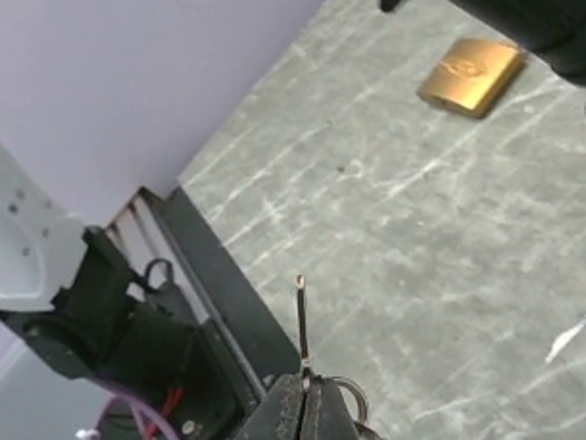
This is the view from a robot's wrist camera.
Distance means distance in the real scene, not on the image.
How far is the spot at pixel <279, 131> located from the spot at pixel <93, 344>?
Approximately 11.1 inches.
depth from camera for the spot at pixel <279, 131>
Approximately 27.6 inches.
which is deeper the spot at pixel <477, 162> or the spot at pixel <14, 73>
The spot at pixel <14, 73>.
